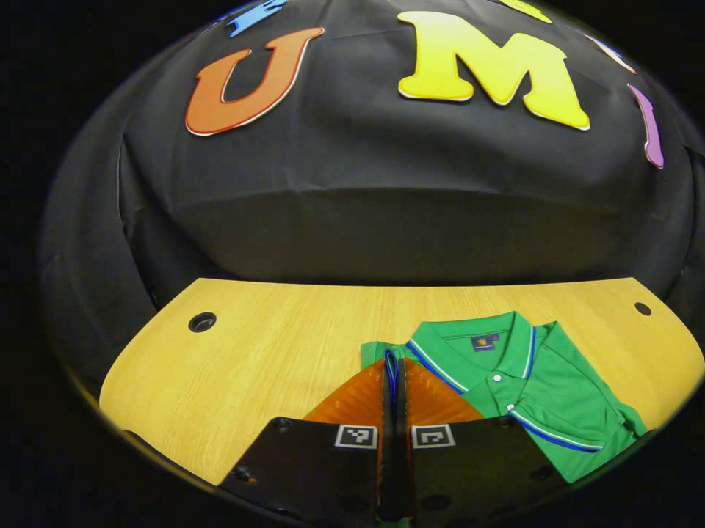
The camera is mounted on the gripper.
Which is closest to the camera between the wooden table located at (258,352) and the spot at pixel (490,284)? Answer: The wooden table located at (258,352).
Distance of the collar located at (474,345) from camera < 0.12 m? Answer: No.
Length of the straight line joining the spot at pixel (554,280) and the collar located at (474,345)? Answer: Approximately 263 mm.
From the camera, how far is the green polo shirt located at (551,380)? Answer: Approximately 141 mm.
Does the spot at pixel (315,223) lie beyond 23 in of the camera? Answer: No.
